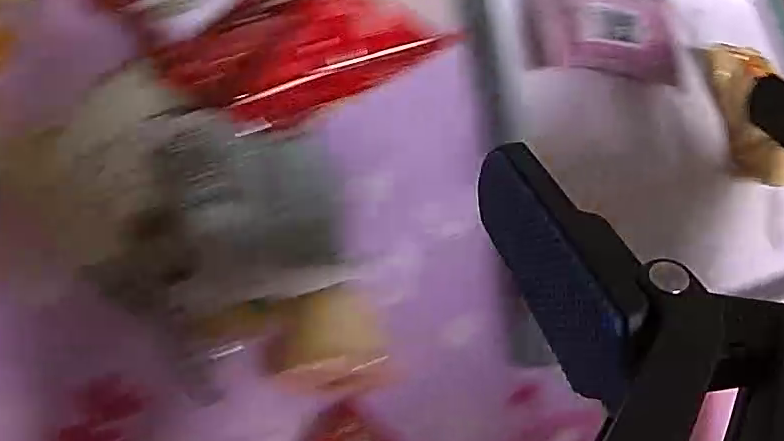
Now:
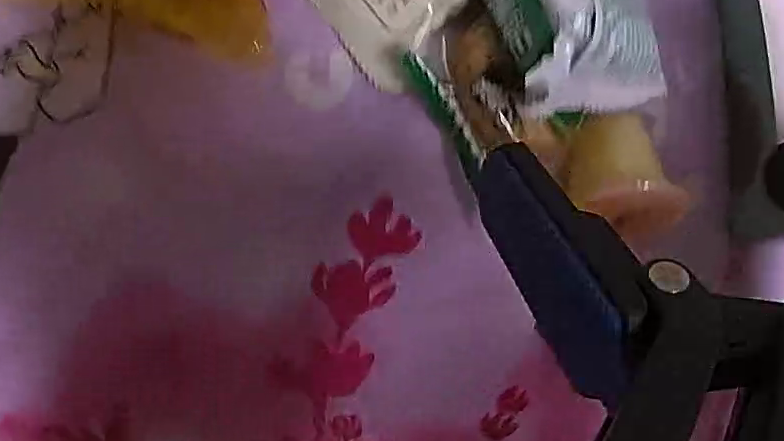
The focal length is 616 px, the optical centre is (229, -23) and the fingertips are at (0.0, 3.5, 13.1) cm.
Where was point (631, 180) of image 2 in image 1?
[331, 356]
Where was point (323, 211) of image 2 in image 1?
[58, 383]
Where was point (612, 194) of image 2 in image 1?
[310, 370]
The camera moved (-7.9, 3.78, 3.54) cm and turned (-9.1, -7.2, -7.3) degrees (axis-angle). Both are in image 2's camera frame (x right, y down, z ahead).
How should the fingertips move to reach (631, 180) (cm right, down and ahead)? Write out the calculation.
Same point in image 1: (331, 356)
Lens distortion: too large to triangulate
Estimated depth ≈ 14.9 cm
Right of the camera ≈ 12.1 cm
Down from the camera ≈ 6.1 cm
From the fingertips = (right, down, depth) − fingertips = (12.1, 6.1, 14.9) − (0.0, 3.5, 13.1) = (12.1, 2.6, 1.8) cm
Between the fingers? no
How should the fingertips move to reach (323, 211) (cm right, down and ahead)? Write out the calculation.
Same point in image 1: (58, 383)
Lens distortion: too large to triangulate
Estimated depth ≈ 16.5 cm
Right of the camera ≈ 2.7 cm
Down from the camera ≈ 6.7 cm
From the fingertips = (right, down, depth) − fingertips = (2.7, 6.7, 16.5) − (0.0, 3.5, 13.1) = (2.7, 3.2, 3.4) cm
Between the fingers? no
